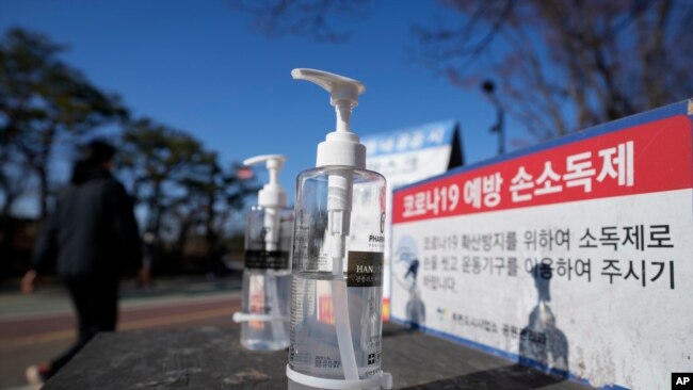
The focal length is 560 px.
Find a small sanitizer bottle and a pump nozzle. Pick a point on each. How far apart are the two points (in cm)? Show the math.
Small sanitizer bottle: at (268, 265), depth ≈ 53.9 cm
Pump nozzle: at (343, 108), depth ≈ 40.5 cm
Offset across the image ≈ 15.1 cm
Depth offset = 53.9 − 40.5 = 13.4 cm
Straight-line distance = √(offset across the image² + depth offset²) = √(15.1² + 13.4²) = 20.2 cm
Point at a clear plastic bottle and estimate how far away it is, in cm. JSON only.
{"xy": [334, 281], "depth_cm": 38.5}
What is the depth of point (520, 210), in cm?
51.1
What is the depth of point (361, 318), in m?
0.390
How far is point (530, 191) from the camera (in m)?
0.503
